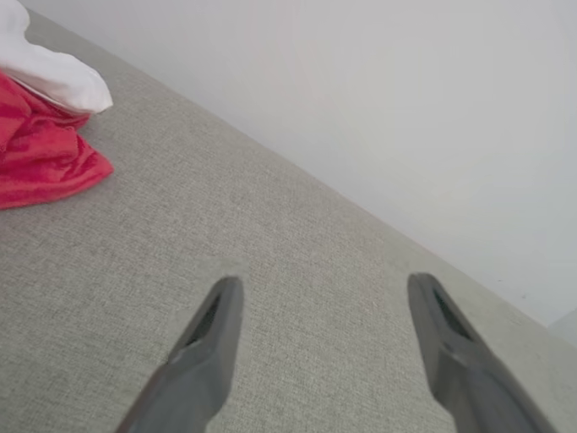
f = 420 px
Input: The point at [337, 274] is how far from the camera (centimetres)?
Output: 31.3 cm, roughly.
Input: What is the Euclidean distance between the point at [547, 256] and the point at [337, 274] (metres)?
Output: Close to 0.574 m.
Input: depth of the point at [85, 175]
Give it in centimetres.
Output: Its depth is about 24.8 cm.
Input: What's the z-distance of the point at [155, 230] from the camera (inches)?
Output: The depth is 10.2 in.
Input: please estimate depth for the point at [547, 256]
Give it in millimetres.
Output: 698 mm.
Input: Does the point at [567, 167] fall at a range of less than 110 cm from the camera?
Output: Yes
